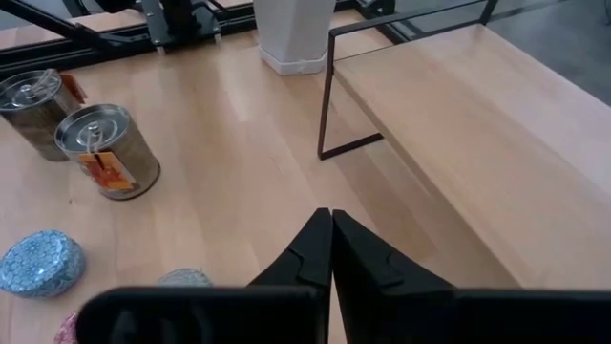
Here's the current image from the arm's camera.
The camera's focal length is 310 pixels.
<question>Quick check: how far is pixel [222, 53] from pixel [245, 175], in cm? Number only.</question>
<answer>28.8</answer>
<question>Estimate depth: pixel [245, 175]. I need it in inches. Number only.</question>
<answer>15.9</answer>
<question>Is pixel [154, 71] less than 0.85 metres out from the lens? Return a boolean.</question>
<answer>true</answer>
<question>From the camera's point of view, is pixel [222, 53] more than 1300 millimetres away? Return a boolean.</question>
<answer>false</answer>
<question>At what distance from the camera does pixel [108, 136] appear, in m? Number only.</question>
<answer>0.327</answer>
